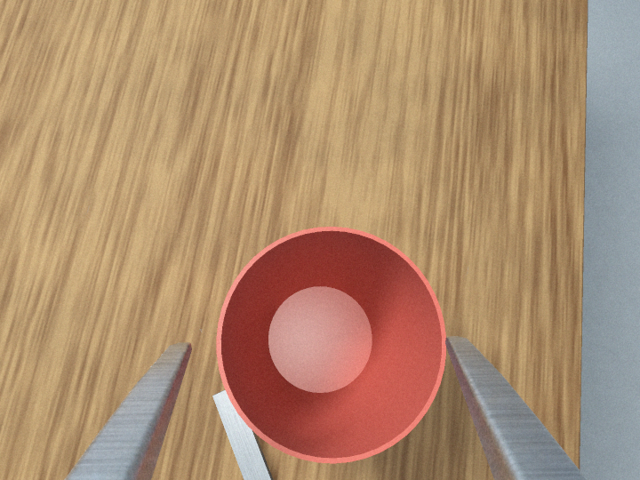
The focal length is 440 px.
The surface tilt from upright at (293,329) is 90°.
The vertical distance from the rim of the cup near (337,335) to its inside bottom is 0.09 metres.
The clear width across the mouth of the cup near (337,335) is 0.09 metres.
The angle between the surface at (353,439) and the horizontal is 86°.
